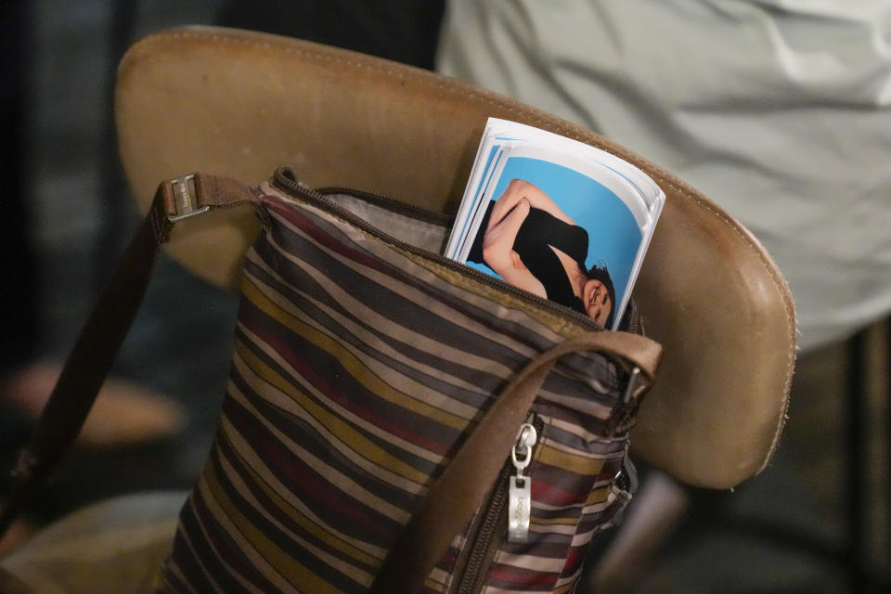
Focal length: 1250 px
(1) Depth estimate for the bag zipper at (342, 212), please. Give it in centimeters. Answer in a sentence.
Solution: Seen from the camera, the bag zipper at (342, 212) lies at a depth of 83.0 cm.
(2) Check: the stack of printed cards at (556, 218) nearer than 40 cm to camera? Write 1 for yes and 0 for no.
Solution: 0
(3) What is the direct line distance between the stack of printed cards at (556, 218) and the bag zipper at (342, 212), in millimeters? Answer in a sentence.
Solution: Measured in 3D, the distance from the stack of printed cards at (556, 218) to the bag zipper at (342, 212) is 146 mm.
